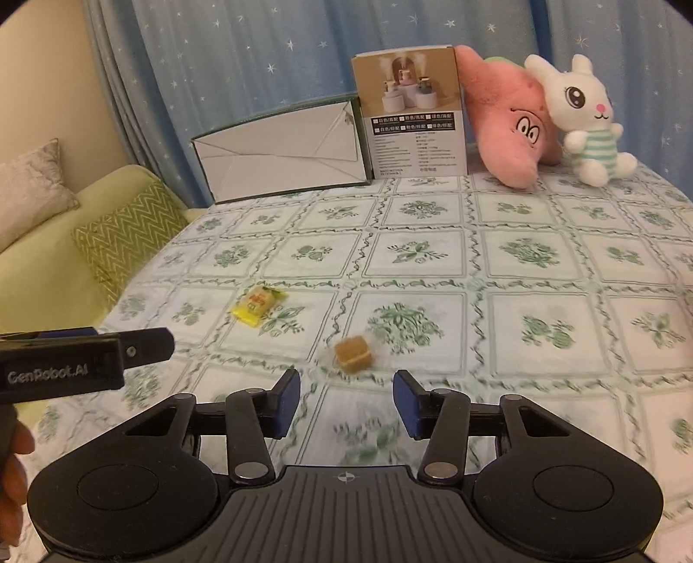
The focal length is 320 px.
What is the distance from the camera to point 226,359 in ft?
0.78

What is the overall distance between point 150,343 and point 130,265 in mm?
1011

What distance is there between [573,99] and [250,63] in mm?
826

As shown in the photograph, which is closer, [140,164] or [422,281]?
[422,281]

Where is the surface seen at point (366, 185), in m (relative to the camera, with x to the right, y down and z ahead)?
(0.030, -0.161, 0.435)

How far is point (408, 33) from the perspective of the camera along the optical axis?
0.52 meters

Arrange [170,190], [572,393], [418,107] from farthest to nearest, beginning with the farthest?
[170,190] > [418,107] > [572,393]

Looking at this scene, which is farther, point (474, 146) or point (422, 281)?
point (474, 146)

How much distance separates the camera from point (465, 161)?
397mm

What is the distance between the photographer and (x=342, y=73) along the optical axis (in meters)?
0.67

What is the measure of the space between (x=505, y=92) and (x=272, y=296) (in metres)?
0.39

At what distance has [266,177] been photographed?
46.7 centimetres

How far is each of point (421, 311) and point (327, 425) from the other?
10.6cm

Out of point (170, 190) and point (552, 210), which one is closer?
point (552, 210)

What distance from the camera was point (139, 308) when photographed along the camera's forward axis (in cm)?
32.3

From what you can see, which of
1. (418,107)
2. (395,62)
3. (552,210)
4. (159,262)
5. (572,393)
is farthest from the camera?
(159,262)

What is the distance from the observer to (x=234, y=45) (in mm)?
689

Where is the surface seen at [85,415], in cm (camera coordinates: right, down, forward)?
(-23.8, 10.6, 21.3)

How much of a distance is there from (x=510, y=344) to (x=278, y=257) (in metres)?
0.23

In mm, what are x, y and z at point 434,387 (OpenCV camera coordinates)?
(53, 52, 183)

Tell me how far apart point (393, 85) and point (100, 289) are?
1.15 m

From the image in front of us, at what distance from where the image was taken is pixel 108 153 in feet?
3.64

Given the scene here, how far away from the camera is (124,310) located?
32.6 cm
